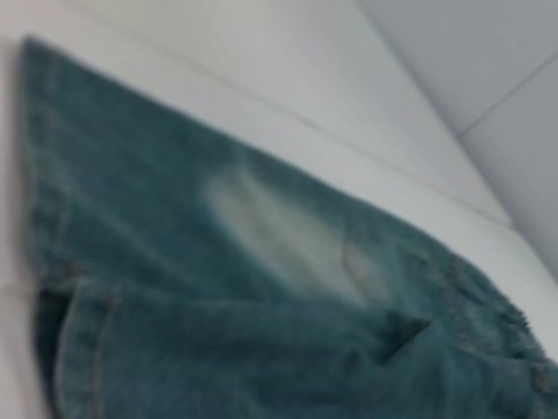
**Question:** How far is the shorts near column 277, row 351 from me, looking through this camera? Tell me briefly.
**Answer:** The shorts near column 277, row 351 is at a depth of 33.3 cm.

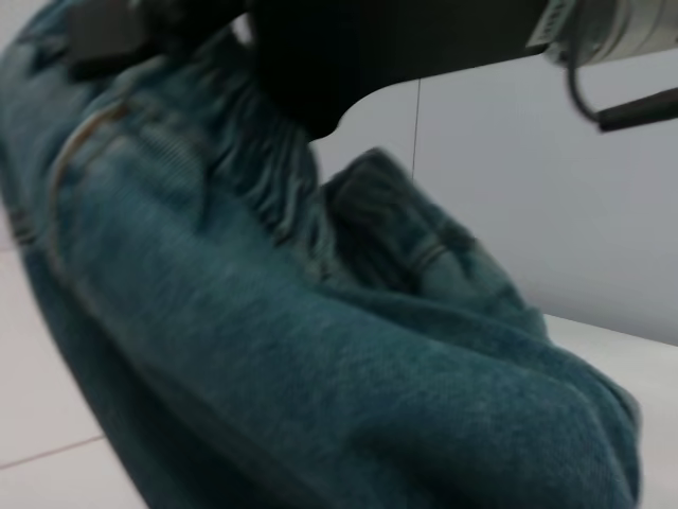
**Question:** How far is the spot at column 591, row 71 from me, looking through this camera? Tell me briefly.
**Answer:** The spot at column 591, row 71 is at a depth of 68.7 cm.

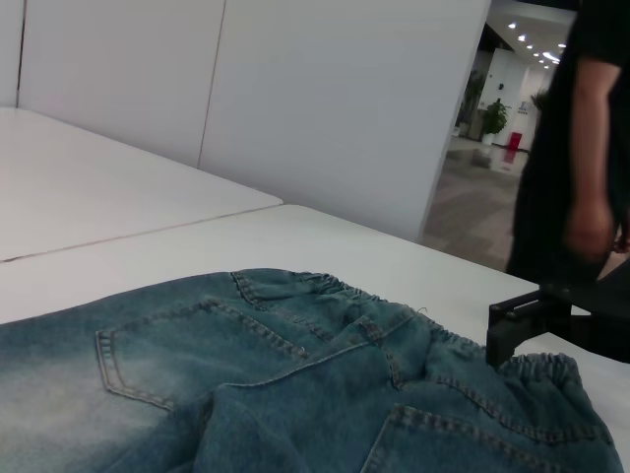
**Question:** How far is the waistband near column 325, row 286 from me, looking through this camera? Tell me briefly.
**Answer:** The waistband near column 325, row 286 is at a depth of 51.7 cm.

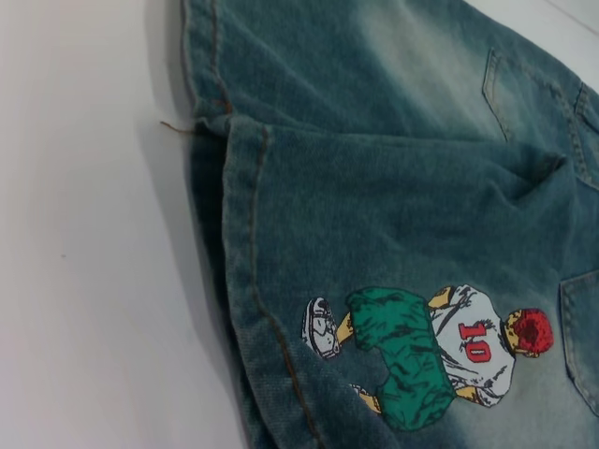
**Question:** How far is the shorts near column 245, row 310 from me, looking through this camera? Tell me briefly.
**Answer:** The shorts near column 245, row 310 is at a depth of 19.6 cm.

